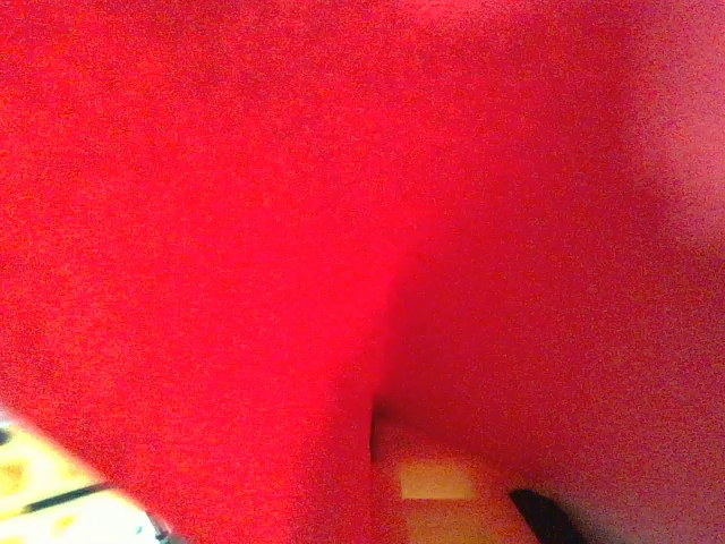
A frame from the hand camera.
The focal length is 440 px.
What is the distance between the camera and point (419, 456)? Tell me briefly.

The z-distance from the camera to point (419, 456) is 73 mm.

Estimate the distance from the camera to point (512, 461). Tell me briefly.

From the lens, point (512, 461) is about 65 mm away.

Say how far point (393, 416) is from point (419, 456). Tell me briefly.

Point (393, 416) and point (419, 456) sit about 12 mm from each other.

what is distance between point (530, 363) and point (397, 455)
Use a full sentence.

The segment joining point (530, 363) and point (397, 455) has a length of 28 mm.

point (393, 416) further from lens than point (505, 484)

Yes.

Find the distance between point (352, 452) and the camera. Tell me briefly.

The picture puts point (352, 452) at a depth of 74 mm.

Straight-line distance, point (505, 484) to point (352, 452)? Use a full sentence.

The real-world distance between point (505, 484) and point (352, 452) is approximately 25 mm.

